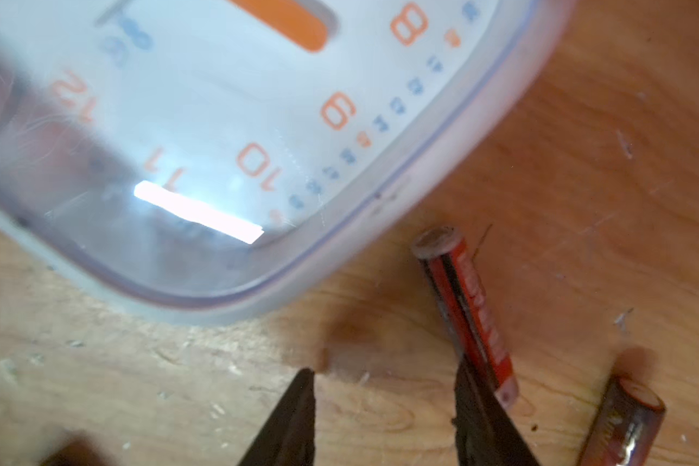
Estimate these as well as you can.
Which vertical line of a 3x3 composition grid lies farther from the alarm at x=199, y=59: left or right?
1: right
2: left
1
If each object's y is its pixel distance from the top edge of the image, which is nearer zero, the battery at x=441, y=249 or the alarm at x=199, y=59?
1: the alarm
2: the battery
1
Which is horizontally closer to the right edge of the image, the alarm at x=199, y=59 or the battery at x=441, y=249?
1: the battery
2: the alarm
1
